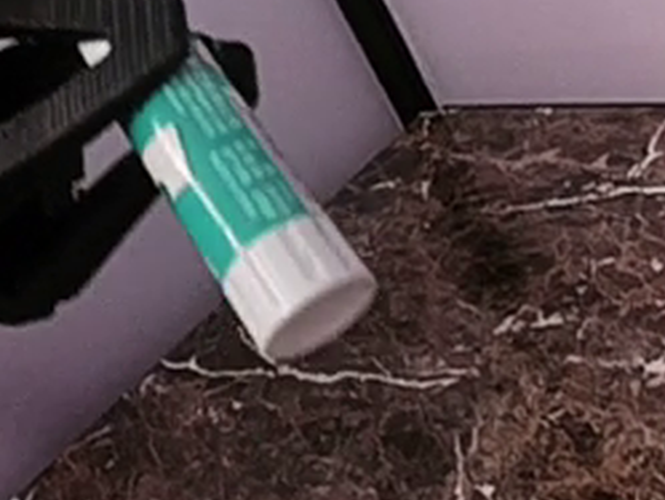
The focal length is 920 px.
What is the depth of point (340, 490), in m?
0.490
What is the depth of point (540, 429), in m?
0.457
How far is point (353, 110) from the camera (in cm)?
89.1
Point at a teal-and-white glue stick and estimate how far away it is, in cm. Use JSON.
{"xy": [295, 282], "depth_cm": 15.7}
